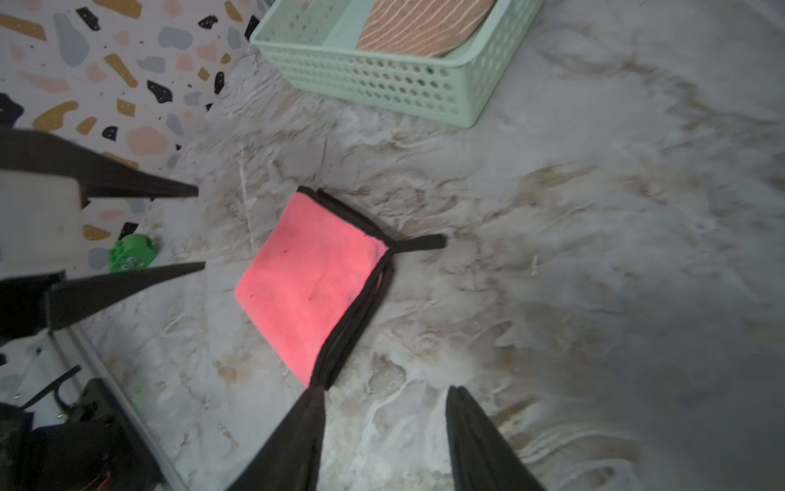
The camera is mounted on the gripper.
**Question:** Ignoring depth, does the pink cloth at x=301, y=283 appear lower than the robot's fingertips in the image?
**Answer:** No.

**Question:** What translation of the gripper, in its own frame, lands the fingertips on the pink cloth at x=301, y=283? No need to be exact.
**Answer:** 0.09 metres to the left, then 0.08 metres down, then 0.18 metres forward.

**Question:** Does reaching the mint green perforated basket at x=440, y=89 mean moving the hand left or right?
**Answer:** Right.

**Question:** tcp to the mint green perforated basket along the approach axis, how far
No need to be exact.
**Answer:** 0.23 metres.

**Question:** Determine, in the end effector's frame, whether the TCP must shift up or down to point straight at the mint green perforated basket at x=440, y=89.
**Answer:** Up.

